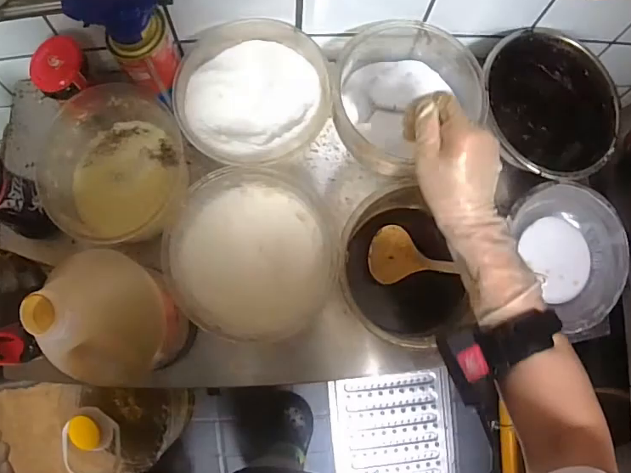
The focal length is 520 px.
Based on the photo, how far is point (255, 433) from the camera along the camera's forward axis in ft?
4.275

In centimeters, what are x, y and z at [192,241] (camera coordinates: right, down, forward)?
(-13.3, 0.7, 55.6)

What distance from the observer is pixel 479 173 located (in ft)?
1.356

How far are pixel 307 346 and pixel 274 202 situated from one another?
1.817 feet

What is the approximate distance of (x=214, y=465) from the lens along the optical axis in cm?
129.7

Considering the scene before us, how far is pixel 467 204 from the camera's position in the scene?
0.418 meters

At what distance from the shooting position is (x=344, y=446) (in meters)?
1.336

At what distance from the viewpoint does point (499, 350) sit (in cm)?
40.2

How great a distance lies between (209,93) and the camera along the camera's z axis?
58.1 centimetres

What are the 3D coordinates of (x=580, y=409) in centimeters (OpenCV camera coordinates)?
(19.8, 14.2, 35.3)

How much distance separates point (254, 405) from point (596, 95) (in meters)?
1.092

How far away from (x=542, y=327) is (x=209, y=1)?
0.533m

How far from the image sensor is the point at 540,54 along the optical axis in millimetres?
615

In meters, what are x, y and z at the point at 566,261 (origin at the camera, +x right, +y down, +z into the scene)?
(0.324, 0.040, 0.626)

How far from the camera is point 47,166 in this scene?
53.7 centimetres

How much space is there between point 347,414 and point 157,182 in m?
0.949
